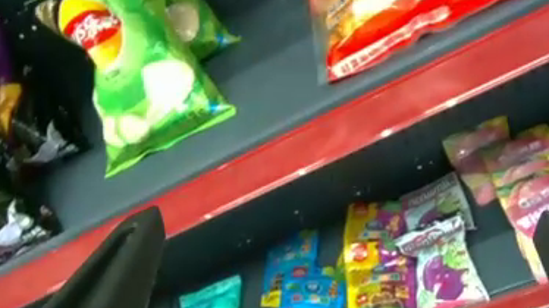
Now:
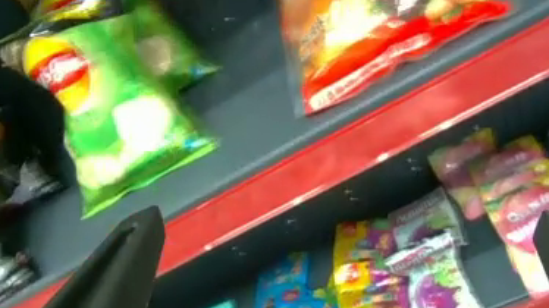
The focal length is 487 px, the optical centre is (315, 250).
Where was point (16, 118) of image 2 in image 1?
[44, 78]
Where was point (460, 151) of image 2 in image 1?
[474, 138]
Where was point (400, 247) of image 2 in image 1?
[409, 228]
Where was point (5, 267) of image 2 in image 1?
[30, 218]
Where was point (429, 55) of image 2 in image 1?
[451, 27]
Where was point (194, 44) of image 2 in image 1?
[217, 17]
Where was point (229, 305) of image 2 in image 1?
[237, 280]
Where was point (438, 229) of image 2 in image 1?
[448, 213]
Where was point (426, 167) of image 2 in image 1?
[440, 152]
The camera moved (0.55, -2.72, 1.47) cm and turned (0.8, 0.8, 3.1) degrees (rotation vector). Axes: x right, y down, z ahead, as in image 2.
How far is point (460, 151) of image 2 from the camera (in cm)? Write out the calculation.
Match in image 1: (474, 138)
Lens distortion: small
With the camera's turn undone = (474, 138) rotated by (-0.8, -0.8, -3.1) degrees = (460, 137)
Shift in y = 137 - 151 = -14 px
Pixels from centre = 137 - 250 = -113 px
Depth = (focal length × move down - pixels from centre × move ahead) / shift = (487 × (-2.72) - (-113) × 1.47) / (-14) = (-1324.64 - (-166.11)) / (-14) = -1158.53 / (-14) = 82.8 cm
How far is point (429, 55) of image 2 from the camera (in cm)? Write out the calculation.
Match in image 1: (451, 27)
Lens distortion: small
With the camera's turn undone = (451, 27) rotated by (-0.8, -0.8, -3.1) degrees = (431, 29)
Shift in y = 29 - 55 = -26 px
Pixels from centre = 29 - 250 = -221 px
Depth = (focal length × move down - pixels from centre × move ahead) / shift = (487 × (-2.72) - (-221) × 1.47) / (-26) = (-1324.64 - (-324.87)) / (-26) = -999.77 / (-26) = 38.5 cm
